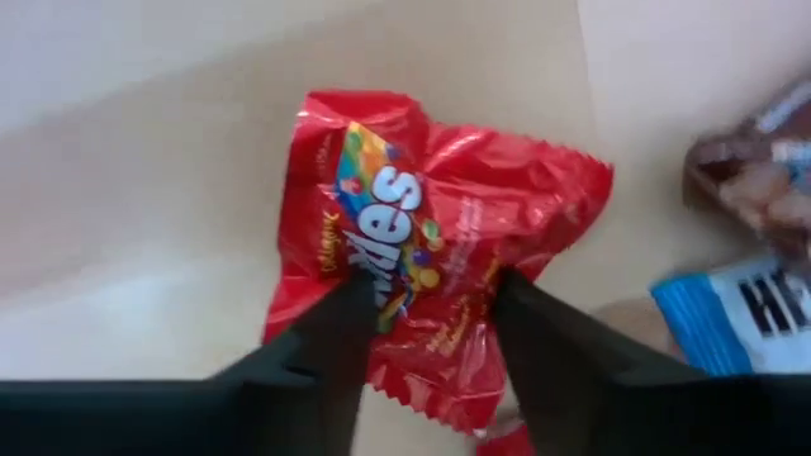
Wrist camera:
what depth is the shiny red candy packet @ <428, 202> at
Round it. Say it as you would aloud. Three inches
